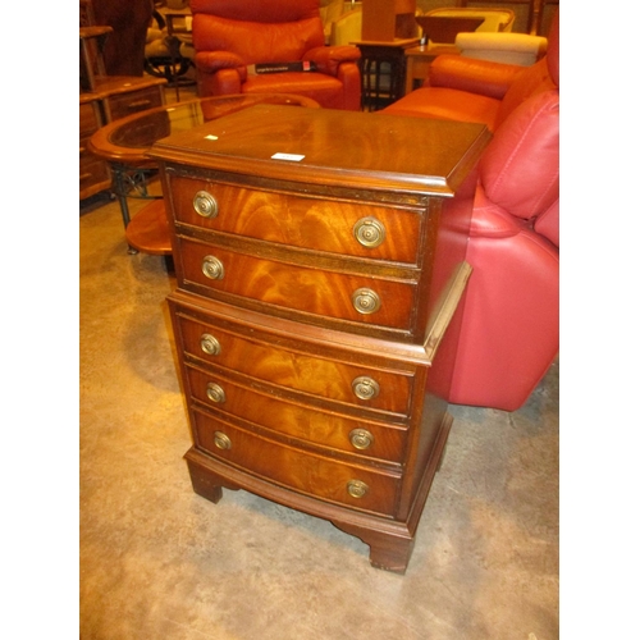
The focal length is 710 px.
depth of the red leather armchair at (507,223)
A rough figure will do. Spell it out. Answer: one hundred forty-six centimetres
depth of the drawer front at (298,219)
A rough figure will do. Spell it out. Answer: one hundred fourteen centimetres
depth of the spot at (437,181)
A rough figure will do. Spell it out. Answer: one hundred four centimetres
depth of the wooden cabinet at (320,309)
A rough figure will do. Spell it out. Answer: one hundred twenty centimetres
depth of the spot at (282,201)
A rough figure will do. Spell it out. Answer: one hundred thirteen centimetres
depth of the spot at (273,524)
A rough figure will do. Spell it out. Answer: one hundred fifty-three centimetres
